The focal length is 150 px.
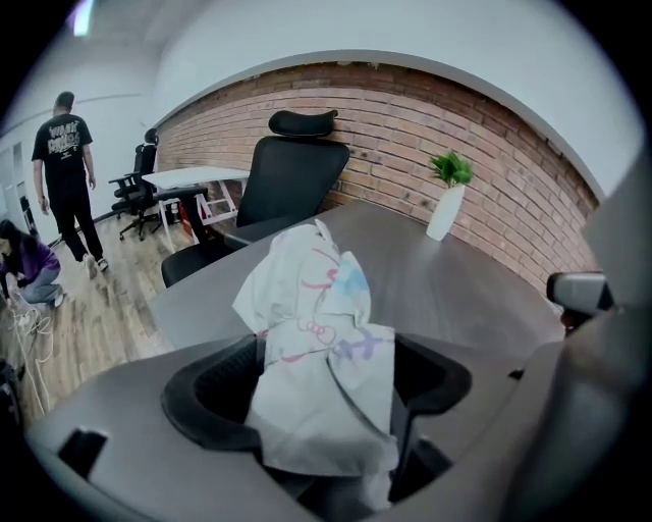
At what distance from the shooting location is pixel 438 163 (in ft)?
1.226

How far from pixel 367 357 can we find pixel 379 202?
2.489 ft

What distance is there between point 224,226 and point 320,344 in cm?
167.9

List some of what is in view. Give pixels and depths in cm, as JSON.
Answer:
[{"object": "potted plant", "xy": [446, 205], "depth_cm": 40.9}, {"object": "dark worktop", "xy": [458, 297], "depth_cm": 21.5}, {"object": "brick wall", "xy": [406, 134], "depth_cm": 51.8}, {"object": "office chair", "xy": [289, 173], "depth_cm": 64.1}]

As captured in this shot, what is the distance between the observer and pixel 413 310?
0.560 feet

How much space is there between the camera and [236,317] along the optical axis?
12.1 cm

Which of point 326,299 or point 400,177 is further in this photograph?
point 400,177

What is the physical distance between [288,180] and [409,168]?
550 millimetres

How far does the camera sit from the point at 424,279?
236 mm

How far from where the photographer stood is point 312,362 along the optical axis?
7.7 centimetres

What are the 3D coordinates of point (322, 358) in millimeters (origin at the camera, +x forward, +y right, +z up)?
(80, -2, -56)

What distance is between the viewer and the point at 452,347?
67 millimetres

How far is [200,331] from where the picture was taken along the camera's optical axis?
100 mm

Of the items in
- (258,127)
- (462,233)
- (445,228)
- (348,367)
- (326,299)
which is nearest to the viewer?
(348,367)

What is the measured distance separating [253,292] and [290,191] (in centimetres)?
64.5

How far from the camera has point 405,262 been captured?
273 millimetres

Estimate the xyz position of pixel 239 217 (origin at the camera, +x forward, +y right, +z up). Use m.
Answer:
(0.761, -0.466, 0.237)
